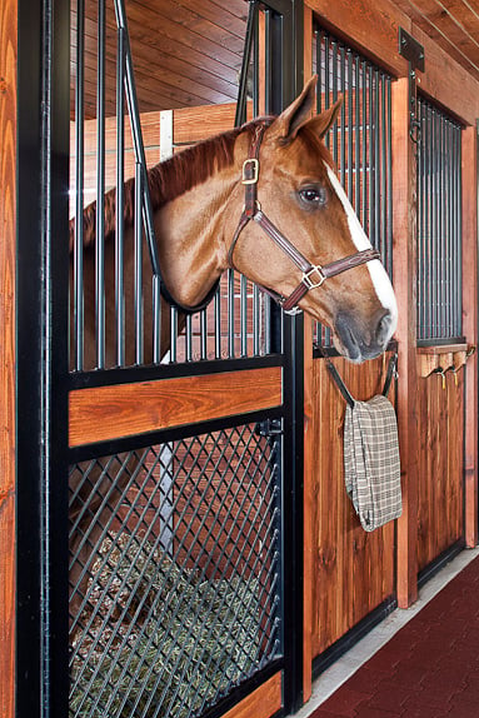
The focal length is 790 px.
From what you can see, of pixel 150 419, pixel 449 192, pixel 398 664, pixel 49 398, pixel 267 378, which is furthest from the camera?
pixel 449 192

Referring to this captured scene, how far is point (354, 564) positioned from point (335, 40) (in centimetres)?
185

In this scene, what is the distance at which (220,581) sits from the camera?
2228 millimetres

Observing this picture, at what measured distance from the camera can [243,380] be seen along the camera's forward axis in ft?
6.85

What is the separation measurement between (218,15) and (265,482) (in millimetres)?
2099

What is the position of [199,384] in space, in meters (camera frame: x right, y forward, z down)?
(-0.09, 1.91, 0.06)

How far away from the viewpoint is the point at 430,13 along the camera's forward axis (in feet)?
12.6

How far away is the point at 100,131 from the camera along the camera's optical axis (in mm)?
1476

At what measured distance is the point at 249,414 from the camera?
2114 mm

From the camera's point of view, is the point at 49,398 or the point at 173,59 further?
the point at 173,59

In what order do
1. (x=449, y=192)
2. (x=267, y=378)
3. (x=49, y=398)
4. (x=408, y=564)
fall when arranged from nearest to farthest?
(x=49, y=398), (x=267, y=378), (x=408, y=564), (x=449, y=192)

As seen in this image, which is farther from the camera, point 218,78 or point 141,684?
point 218,78

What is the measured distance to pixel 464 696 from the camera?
97.0 inches

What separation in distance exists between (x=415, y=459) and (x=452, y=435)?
0.67m

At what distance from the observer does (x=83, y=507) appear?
5.44 ft

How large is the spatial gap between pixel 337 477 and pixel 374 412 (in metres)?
0.26

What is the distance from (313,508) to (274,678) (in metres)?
0.50

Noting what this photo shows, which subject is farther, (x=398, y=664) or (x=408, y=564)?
(x=408, y=564)

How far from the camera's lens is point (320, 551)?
2.59 m

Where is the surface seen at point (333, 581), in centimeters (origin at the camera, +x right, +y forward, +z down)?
(32, 269, 74)

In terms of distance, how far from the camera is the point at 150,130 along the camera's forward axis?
3.39 metres

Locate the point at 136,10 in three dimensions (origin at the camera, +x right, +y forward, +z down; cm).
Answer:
(-44, 329, -149)

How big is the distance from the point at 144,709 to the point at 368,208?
1861 mm
